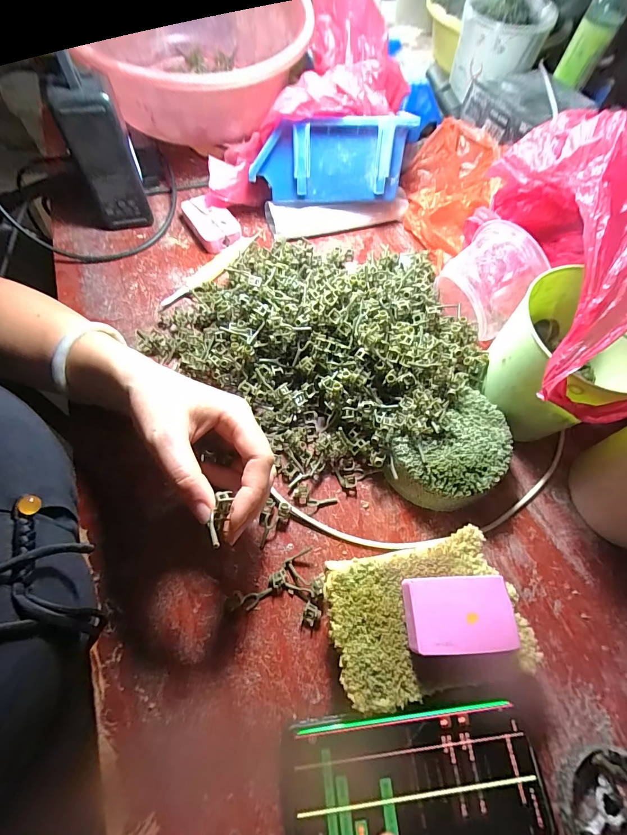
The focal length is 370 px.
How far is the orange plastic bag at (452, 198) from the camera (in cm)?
46.6
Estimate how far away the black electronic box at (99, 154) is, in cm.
35.9
